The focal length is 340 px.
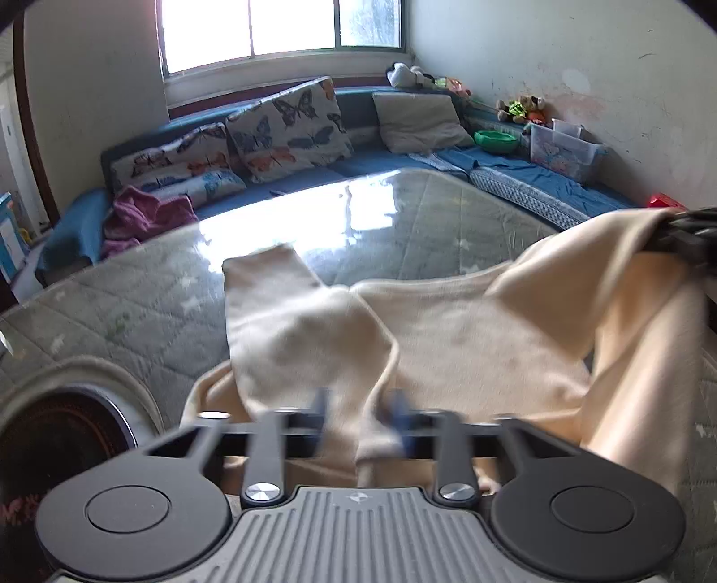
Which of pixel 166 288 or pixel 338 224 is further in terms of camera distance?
pixel 338 224

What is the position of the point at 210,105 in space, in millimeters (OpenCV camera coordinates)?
(-947, -1314, 1629)

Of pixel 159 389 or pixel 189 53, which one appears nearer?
pixel 159 389

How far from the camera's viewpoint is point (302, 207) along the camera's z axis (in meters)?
0.423

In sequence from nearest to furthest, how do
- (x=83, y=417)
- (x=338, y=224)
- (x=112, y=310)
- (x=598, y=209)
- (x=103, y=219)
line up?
(x=83, y=417) → (x=112, y=310) → (x=338, y=224) → (x=103, y=219) → (x=598, y=209)

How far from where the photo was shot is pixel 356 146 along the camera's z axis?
1810mm

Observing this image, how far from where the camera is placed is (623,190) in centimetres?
139.6

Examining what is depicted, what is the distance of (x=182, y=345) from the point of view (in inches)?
9.64

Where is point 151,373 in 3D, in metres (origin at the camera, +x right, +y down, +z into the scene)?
(-0.166, 0.046, 0.223)

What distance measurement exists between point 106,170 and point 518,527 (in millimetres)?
1899

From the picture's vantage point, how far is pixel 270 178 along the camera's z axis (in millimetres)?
1454

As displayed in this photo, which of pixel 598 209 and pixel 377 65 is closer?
pixel 598 209

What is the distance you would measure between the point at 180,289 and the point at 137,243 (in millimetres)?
879

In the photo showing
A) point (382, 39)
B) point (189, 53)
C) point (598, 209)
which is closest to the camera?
point (598, 209)

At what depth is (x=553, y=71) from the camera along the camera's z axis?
1403 millimetres

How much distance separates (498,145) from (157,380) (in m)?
2.043

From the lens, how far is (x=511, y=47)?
5.070 feet

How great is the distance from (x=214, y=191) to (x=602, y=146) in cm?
201.0

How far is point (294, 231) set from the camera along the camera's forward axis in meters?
0.372

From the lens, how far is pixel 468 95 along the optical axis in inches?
78.41

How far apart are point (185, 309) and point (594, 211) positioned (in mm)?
1592

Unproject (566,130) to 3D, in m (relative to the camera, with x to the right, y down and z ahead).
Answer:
(1.143, -1.028, 1.386)

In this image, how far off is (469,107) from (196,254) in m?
2.372
